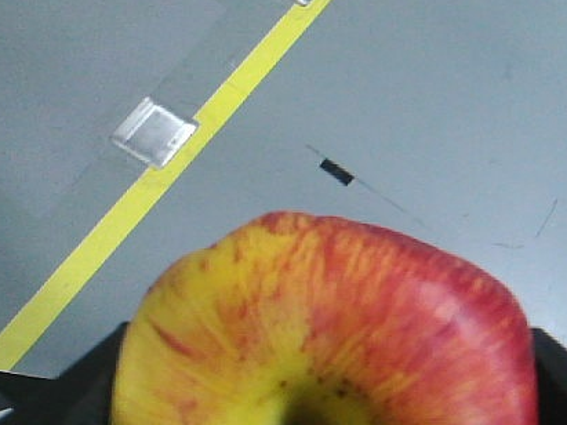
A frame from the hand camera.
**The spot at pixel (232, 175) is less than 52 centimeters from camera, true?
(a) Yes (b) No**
(b) No

